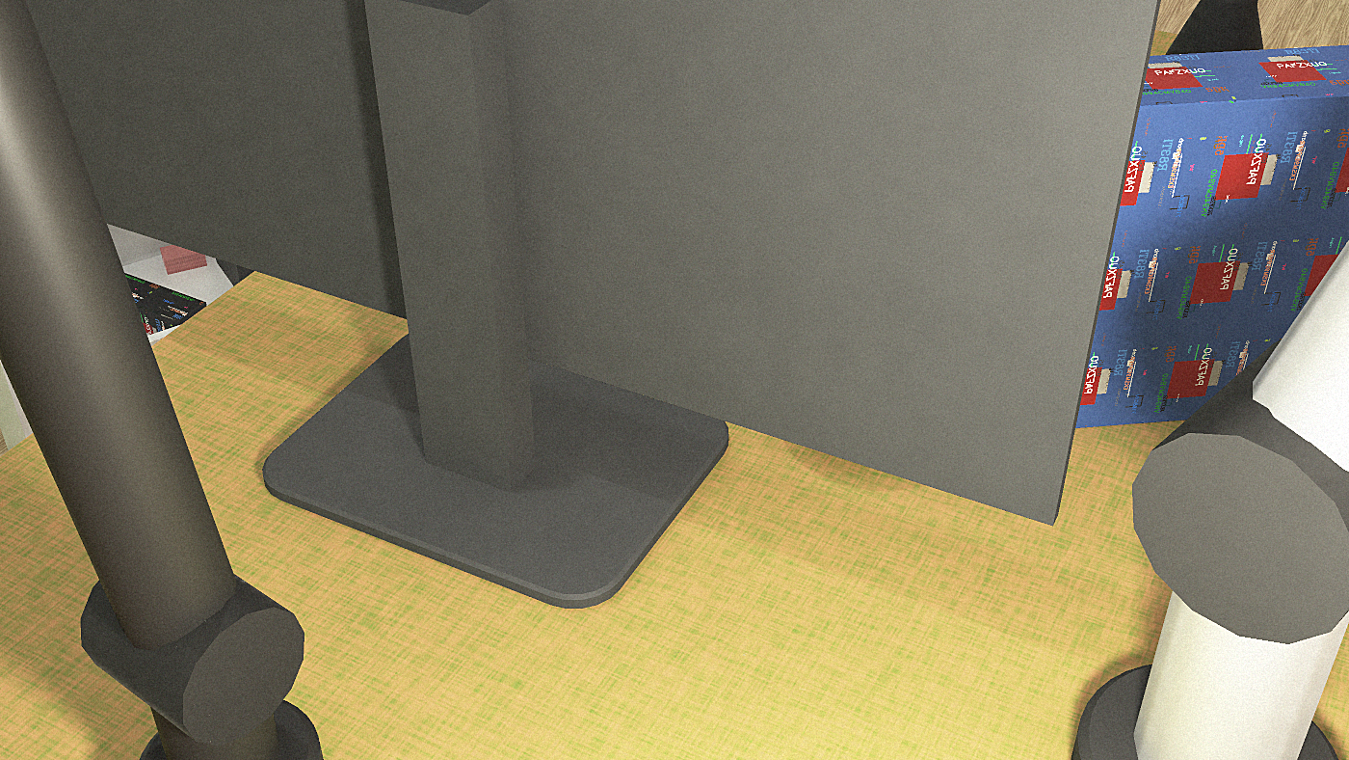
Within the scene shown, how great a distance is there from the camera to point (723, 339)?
28.22 inches

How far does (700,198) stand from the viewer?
0.677m

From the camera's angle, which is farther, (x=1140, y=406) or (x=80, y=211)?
(x=1140, y=406)

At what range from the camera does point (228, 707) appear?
1.907 feet

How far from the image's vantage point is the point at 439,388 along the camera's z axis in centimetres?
79.2

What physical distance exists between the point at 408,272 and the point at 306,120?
0.312ft

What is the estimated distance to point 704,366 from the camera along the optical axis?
732 mm

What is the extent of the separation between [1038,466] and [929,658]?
119 mm

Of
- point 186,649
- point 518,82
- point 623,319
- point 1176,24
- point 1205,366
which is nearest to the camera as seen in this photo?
point 186,649

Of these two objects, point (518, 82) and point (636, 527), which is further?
point (636, 527)

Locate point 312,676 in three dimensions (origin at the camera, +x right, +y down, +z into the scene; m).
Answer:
(-0.172, 0.141, 0.723)

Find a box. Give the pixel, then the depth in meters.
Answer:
(1218,225), 0.794 meters

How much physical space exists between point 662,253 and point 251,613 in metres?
0.250

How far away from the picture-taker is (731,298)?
2.298 feet

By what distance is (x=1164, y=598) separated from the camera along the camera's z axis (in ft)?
2.499

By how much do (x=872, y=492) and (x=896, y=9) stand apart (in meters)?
0.317

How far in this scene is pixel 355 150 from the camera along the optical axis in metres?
0.764

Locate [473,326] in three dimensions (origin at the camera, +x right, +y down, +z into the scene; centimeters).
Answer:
(-9.9, -2.6, 75.4)
